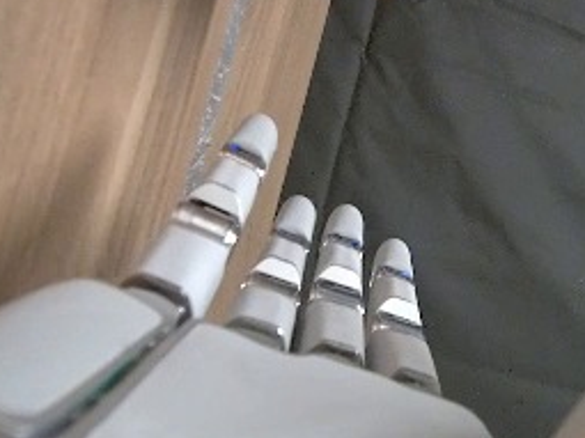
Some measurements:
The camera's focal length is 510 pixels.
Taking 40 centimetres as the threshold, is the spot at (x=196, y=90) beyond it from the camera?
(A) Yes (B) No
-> (B) No
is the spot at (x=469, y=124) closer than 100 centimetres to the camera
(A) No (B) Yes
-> (B) Yes
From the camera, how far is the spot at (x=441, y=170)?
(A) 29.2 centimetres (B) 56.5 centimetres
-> (B) 56.5 centimetres
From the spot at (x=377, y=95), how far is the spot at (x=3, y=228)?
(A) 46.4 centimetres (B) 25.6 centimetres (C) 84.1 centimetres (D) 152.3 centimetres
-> (A) 46.4 centimetres
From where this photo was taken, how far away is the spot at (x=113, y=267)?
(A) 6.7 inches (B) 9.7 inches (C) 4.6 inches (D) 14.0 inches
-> (B) 9.7 inches
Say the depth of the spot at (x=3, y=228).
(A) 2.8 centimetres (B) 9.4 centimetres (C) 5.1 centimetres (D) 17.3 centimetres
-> (D) 17.3 centimetres
